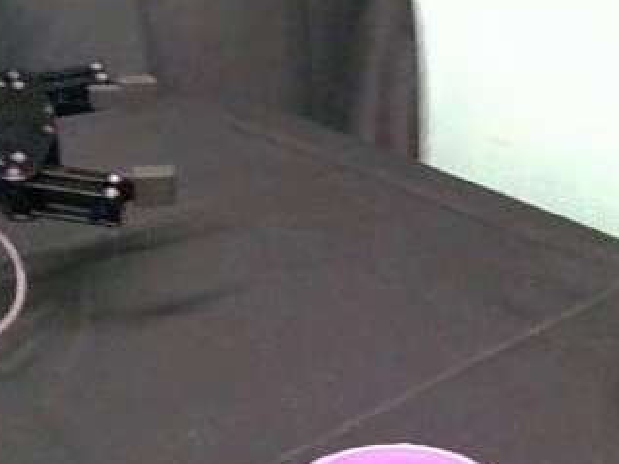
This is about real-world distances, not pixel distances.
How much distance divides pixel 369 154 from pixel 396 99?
0.38 m

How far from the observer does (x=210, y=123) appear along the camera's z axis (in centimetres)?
77.8

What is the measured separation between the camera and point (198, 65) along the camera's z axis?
890mm

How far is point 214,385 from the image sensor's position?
365mm

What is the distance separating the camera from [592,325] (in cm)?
39.1

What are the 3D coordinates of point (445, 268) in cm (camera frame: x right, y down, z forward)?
(8.3, 2.3, 46.2)

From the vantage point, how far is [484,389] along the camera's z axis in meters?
0.35

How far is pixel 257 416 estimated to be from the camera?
13.39 inches

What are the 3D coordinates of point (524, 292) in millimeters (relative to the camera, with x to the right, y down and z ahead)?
(122, 34, 427)

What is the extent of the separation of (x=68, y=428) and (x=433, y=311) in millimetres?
197

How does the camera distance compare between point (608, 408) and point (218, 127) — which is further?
point (218, 127)

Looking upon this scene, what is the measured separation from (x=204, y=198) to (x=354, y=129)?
1.540 ft

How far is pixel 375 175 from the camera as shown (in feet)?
2.02

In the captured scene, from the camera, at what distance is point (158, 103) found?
33.49 inches

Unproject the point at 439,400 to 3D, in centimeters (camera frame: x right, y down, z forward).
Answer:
(6.0, 7.7, 34.2)

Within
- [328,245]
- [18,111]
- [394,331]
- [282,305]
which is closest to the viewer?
[18,111]

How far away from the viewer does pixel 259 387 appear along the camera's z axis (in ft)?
1.18

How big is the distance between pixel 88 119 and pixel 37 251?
1.044ft

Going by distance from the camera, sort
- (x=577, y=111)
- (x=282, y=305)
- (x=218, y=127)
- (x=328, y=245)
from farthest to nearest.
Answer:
1. (x=577, y=111)
2. (x=218, y=127)
3. (x=328, y=245)
4. (x=282, y=305)

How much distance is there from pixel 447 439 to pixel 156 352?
16.1 centimetres

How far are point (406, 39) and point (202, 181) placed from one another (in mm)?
481

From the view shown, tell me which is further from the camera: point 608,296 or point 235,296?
point 235,296

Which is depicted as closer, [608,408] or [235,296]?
[608,408]
